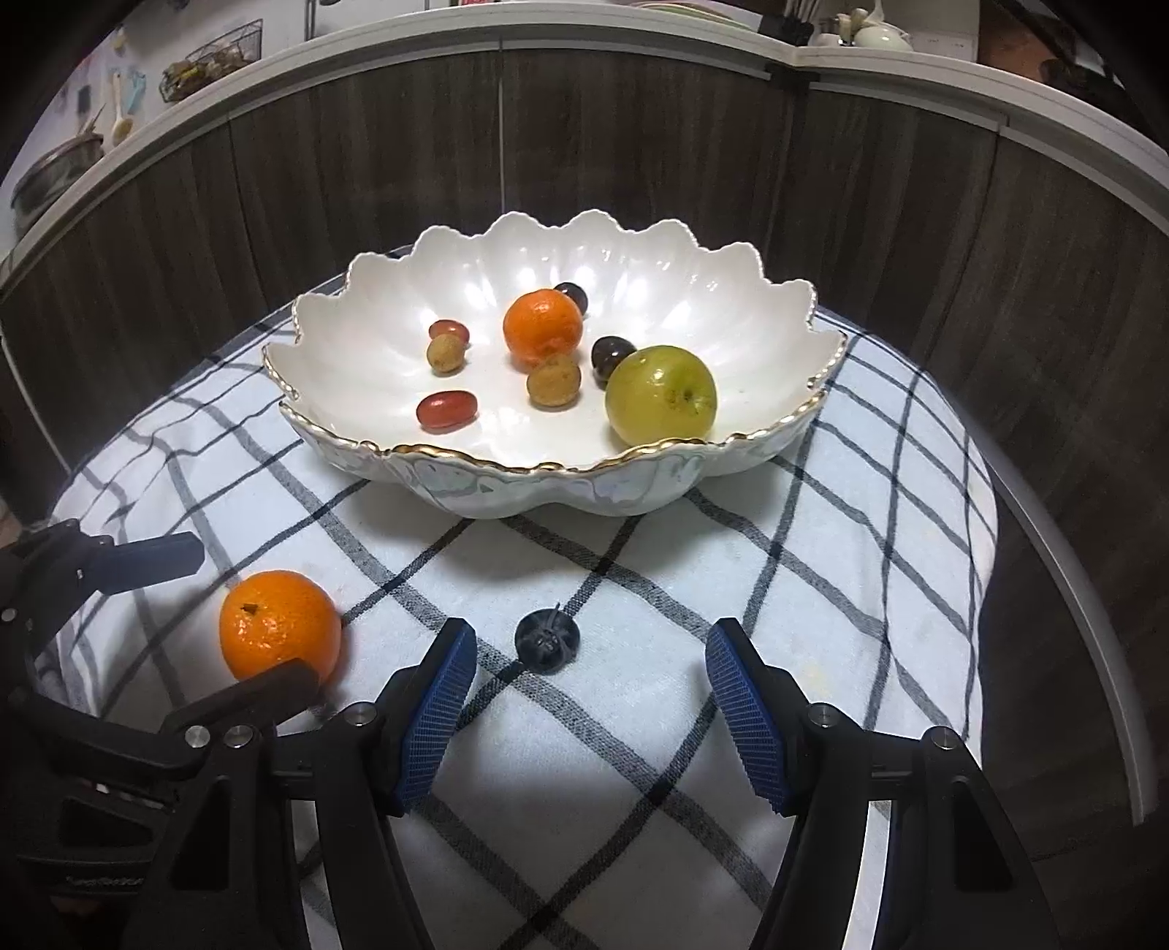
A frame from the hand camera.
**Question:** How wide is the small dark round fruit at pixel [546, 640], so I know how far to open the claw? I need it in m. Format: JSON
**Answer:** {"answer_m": 0.022}

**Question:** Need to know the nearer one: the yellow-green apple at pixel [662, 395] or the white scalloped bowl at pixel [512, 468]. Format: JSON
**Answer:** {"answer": "white scalloped bowl"}

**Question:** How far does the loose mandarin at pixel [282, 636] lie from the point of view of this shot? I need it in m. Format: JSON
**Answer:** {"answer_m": 0.110}

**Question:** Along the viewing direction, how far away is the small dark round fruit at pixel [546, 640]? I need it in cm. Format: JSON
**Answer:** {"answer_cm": 13.8}

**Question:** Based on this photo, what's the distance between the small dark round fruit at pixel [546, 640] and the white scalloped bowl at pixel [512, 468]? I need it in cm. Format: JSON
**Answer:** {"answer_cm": 5.6}

